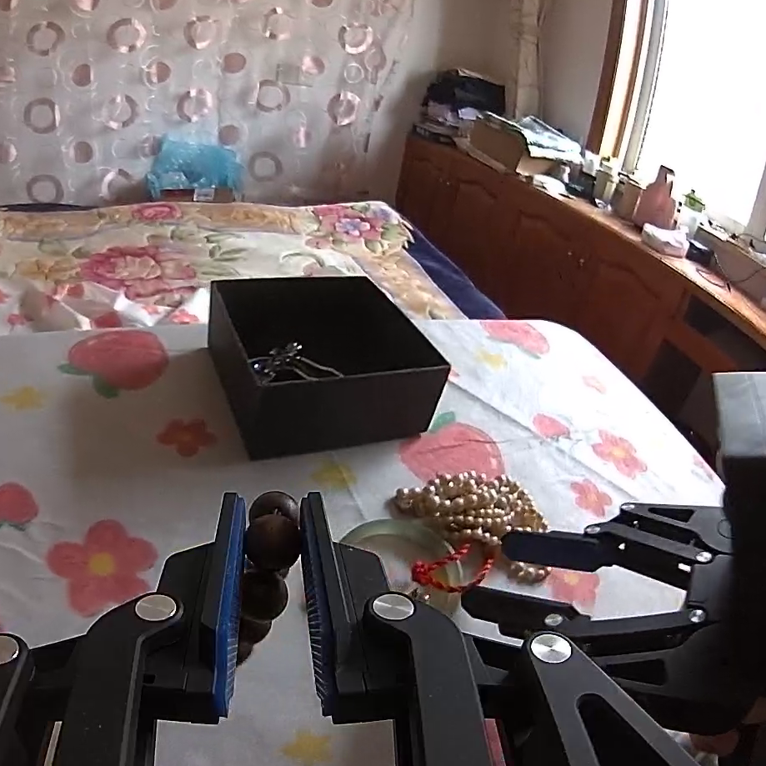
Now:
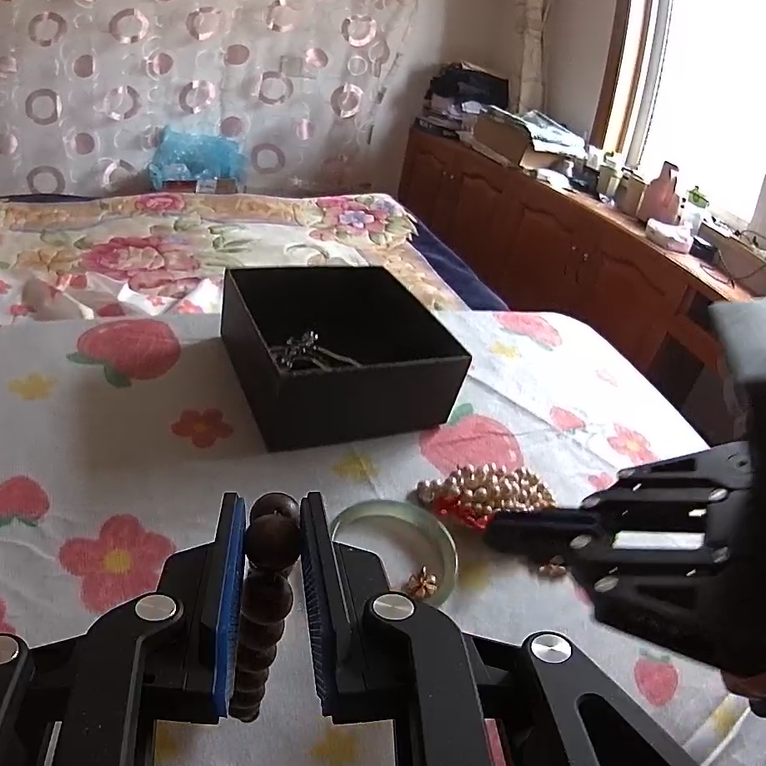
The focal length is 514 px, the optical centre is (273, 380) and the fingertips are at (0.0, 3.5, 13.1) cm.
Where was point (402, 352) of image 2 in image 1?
[384, 361]
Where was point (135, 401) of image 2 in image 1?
[122, 411]
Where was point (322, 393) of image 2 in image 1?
[302, 402]
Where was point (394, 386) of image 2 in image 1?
[374, 395]
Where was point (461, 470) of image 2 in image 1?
[439, 478]
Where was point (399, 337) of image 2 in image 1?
[382, 346]
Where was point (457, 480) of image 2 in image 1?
[435, 488]
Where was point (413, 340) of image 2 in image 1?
[396, 350]
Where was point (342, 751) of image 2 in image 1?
[314, 750]
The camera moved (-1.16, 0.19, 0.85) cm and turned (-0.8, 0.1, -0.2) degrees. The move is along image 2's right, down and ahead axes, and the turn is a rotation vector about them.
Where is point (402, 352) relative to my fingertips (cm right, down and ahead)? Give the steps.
Match in image 1: (384, 361)
Lens distortion: small
Corrected for the turn = (384, 361) rotated by (0.8, -0.1, 0.2) degrees = (383, 354)
Shift in x = 383 - 402 = -19 px
Pixels from centre = 383 - 273 = 110 px
Depth = (focal length · move right - pixels from centre · move ahead) / shift = (514 · (-1.16) - 110 · 0.85) / (-19) = (-596.24 - 93.5) / (-19) = -689.74 / (-19) = 36.3 cm
Right of the camera ≈ 9.3 cm
Down from the camera ≈ -2.1 cm
From the fingertips = (right, down, depth) - fingertips = (9.3, -2.1, 36.3) - (0.0, 3.5, 13.1) = (9.3, -5.6, 23.2) cm
Would the fingertips close on that exact spot? no
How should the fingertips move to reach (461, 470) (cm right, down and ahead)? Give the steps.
Match in image 1: (439, 478)
Lens distortion: too large to triangulate
Depth by eye ≈ 28.0 cm
Right of the camera ≈ 10.9 cm
Down from the camera ≈ 5.2 cm
From the fingertips = (right, down, depth) - fingertips = (10.9, 5.2, 28.0) - (0.0, 3.5, 13.1) = (10.9, 1.7, 14.9) cm
Would the fingertips close on that exact spot? no
